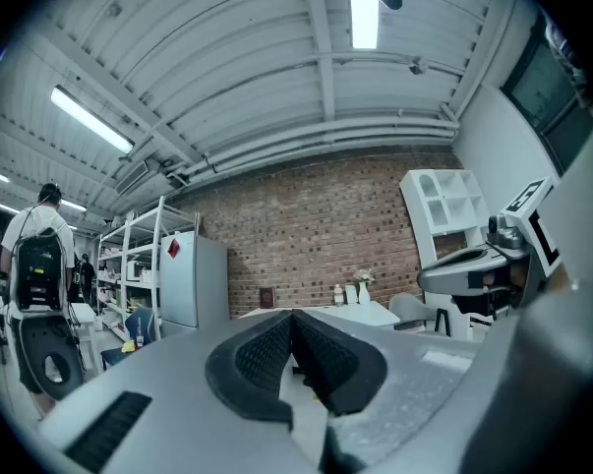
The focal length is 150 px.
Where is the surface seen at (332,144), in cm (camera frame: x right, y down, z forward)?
(44.6, -112.5, 160.7)

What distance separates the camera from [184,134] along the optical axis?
1.469 m

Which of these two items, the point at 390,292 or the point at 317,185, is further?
the point at 317,185

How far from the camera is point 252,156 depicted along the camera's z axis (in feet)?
5.475

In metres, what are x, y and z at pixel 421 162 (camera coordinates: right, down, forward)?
(1.650, -0.971, 1.515)

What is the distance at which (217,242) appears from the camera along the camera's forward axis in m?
1.536

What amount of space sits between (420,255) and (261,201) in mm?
1914

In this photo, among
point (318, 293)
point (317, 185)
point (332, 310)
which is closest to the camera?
point (332, 310)

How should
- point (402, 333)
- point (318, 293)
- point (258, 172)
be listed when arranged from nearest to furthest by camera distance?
point (402, 333)
point (318, 293)
point (258, 172)

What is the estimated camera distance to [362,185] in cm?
160.8

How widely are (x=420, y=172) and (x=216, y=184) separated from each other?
8.598 ft

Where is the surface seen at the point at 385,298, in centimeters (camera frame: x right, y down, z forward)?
(89.5, 62.0, 132.4)

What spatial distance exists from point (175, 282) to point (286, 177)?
1.708 metres

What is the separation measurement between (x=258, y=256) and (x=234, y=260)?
323 mm

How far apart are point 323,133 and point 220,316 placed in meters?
2.398

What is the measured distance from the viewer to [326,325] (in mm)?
83

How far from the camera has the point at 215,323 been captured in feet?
4.188

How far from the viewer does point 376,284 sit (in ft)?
4.503

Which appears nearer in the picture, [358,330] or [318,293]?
[358,330]

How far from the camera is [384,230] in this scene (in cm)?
146.4

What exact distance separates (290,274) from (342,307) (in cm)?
61.8

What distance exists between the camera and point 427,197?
115.5 cm

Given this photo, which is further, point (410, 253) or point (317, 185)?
point (317, 185)
